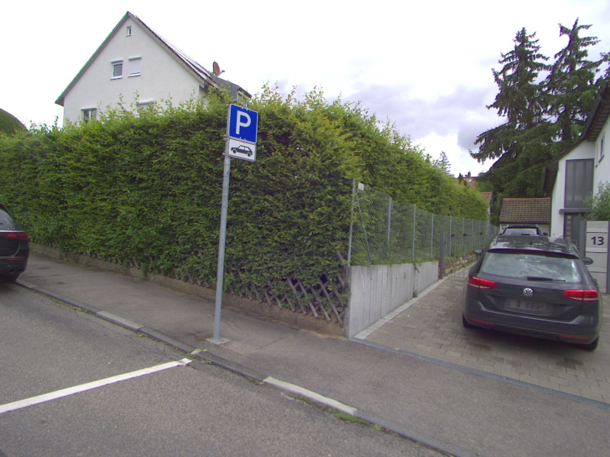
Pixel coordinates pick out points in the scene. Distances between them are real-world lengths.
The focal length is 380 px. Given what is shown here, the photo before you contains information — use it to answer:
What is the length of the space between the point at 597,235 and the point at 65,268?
12260 mm

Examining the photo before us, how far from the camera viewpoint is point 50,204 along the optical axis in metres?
9.47

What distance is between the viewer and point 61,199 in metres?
9.39

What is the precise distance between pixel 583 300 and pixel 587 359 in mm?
1016

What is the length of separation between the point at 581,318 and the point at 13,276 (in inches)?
333

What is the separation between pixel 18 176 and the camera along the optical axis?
33.0 ft

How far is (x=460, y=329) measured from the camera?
6.18 metres

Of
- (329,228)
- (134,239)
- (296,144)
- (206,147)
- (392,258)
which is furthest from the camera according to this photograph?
(392,258)

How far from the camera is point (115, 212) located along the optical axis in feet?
26.6

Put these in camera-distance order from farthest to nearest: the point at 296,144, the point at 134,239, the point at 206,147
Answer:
1. the point at 134,239
2. the point at 206,147
3. the point at 296,144

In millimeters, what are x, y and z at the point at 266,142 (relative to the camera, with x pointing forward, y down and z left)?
(6286, -1369, 641)

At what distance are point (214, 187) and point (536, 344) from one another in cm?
567

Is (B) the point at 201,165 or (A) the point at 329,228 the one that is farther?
(B) the point at 201,165

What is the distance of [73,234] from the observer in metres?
9.18

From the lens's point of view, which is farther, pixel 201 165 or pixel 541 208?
pixel 541 208

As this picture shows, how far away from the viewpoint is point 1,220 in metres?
6.07

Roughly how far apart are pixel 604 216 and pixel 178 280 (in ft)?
37.7

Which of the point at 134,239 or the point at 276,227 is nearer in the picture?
the point at 276,227

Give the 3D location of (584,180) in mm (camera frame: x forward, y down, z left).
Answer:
(18569, -2255, -13801)

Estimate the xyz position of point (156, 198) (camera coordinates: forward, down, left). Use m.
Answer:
(7.37, -0.55, 2.90)

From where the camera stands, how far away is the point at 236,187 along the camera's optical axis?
289 inches

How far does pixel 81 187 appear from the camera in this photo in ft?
28.2

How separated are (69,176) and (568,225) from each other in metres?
21.5
